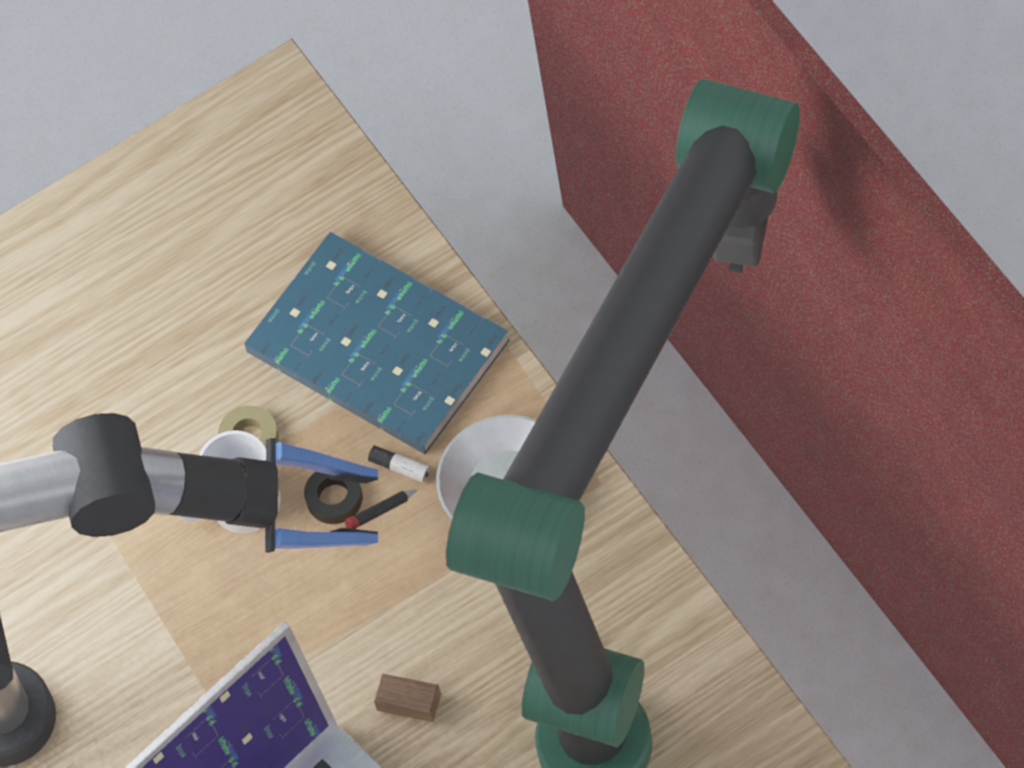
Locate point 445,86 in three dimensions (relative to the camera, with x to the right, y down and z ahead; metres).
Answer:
(-0.087, -0.390, 5.386)

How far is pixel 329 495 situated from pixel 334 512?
36 millimetres

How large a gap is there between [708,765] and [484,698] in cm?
24.2

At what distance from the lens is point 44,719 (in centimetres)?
420.8

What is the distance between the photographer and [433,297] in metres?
4.405

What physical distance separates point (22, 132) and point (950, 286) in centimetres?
178.6

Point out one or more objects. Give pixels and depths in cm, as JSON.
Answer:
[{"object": "book", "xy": [377, 342], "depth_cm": 438.6}, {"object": "battery", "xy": [398, 463], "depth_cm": 432.1}]

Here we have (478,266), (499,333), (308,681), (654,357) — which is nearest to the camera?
(654,357)

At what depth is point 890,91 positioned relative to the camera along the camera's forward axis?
5.318 meters

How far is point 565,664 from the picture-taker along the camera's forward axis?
3845mm

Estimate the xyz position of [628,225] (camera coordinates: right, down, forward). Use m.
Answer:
(0.143, -0.194, 5.030)

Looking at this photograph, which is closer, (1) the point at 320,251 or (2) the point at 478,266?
(1) the point at 320,251

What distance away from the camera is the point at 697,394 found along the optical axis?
514.4 centimetres

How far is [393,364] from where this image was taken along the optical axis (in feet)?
14.344

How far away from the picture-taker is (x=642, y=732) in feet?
13.574

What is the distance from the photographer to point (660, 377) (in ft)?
16.928

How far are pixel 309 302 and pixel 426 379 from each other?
0.162 metres

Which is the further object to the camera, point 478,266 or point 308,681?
point 478,266
